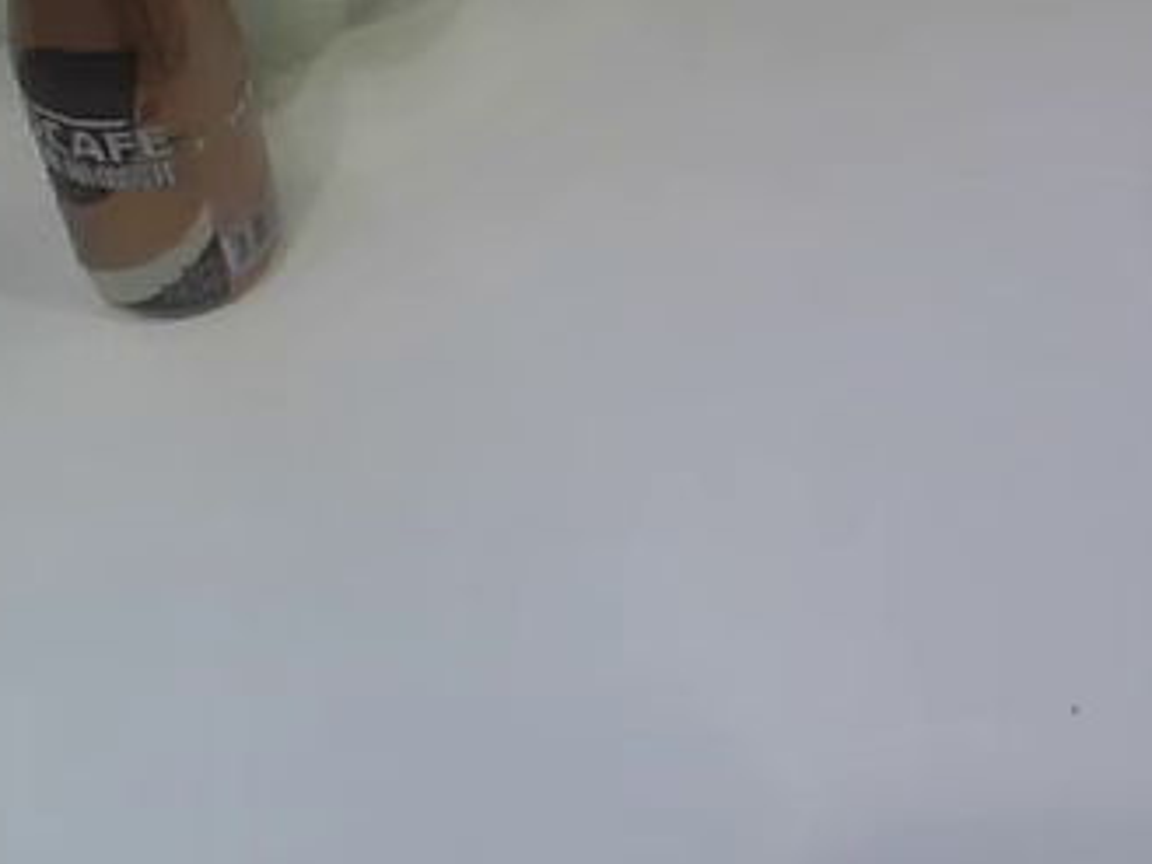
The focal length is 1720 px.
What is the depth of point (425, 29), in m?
0.544
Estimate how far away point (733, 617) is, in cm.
40.2
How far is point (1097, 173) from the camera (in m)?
0.473
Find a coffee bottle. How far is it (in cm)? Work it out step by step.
Location: (124, 19)
Opposite edges: (15, 72), (234, 25)
Size in pixels = sqrt((234 - 15)**2 + (72 - 25)**2) = 224 px
Actual size ~ 5.5 cm
Depth = focal length * actual size / size in pixels = 1720 * 5.5 / 224 = 42.2 cm
